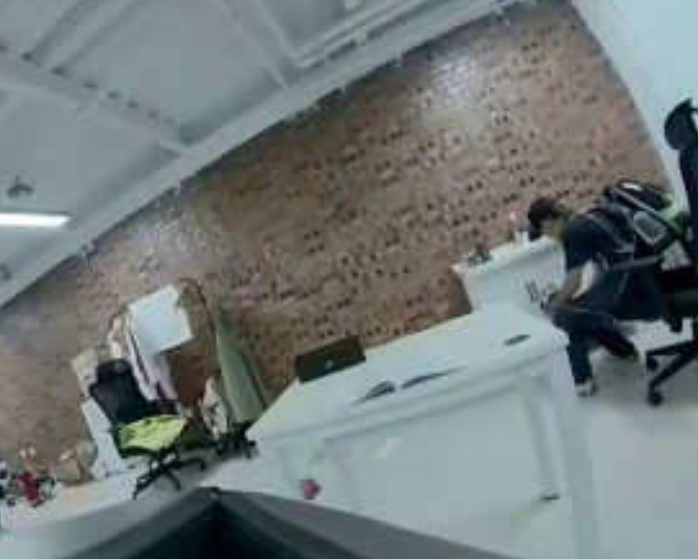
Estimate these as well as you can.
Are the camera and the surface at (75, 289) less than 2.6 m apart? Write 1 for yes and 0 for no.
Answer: 0
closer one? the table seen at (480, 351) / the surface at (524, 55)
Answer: the table seen at (480, 351)
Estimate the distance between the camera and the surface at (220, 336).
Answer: roughly 2.78 m
